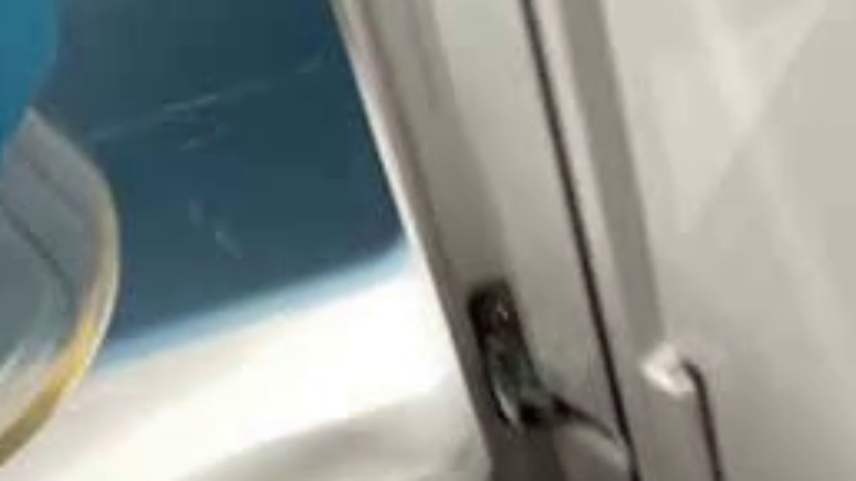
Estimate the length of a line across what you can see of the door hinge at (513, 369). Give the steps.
Actual size ≈ 2.9 cm
Opposite edges: (472, 296), (545, 426)
Apparent size = √((545 − 472)² + (426 − 296)²) = 149 px
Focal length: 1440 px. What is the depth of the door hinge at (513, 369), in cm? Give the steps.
Depth = focal length × actual size / apparent size = 1440 × 2.9 / 149 = 28.0 cm
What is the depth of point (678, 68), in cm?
20.0
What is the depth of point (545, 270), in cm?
25.4
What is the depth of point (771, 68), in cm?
18.3
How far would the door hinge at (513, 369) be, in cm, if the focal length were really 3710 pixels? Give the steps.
Depth = focal length × actual size / apparent size = 3710 × 2.9 / 149 = 72.2 cm
